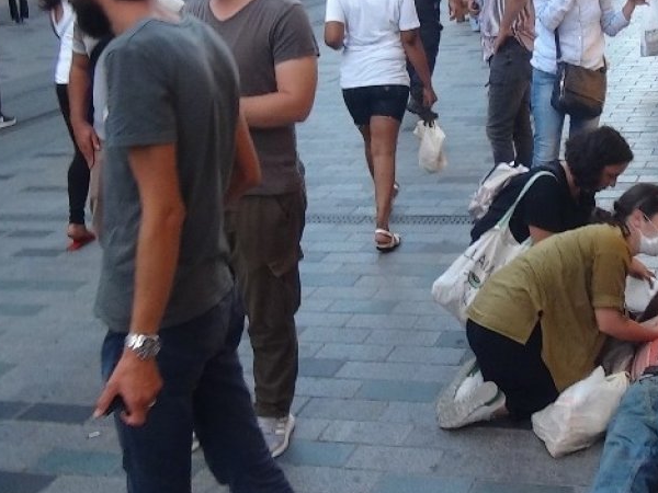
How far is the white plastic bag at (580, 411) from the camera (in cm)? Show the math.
Edges: (544, 444), (628, 378)
Physical size ≈ 34.6 cm
Apparent size = √((628 − 544)² + (444 − 378)²) = 107 px
Focal length ≈ 1200 px
Depth = focal length × physical size / apparent size = 1200 × 34.6 / 107 = 388.0 cm
